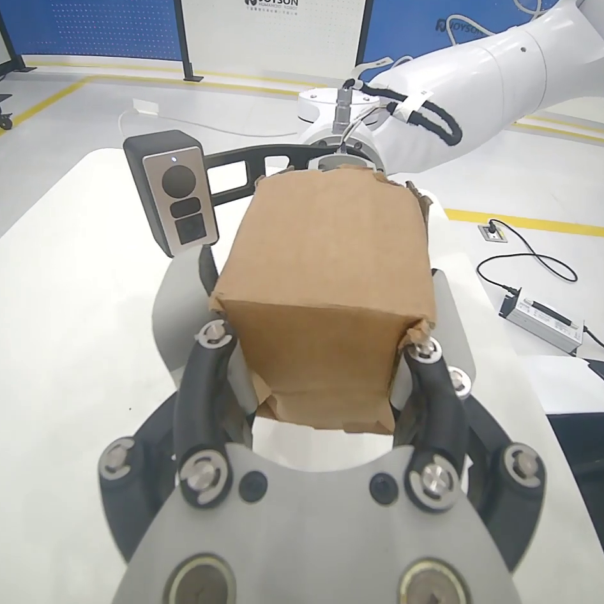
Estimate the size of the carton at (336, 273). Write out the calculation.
Physical span ≈ 11.4 cm
Opposite edges: (278, 420), (377, 174)
Span in the image = √((377 - 278)² + (420 - 174)²) = 265 px
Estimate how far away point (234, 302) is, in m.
0.09
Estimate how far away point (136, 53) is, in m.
2.40
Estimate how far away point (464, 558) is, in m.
0.05
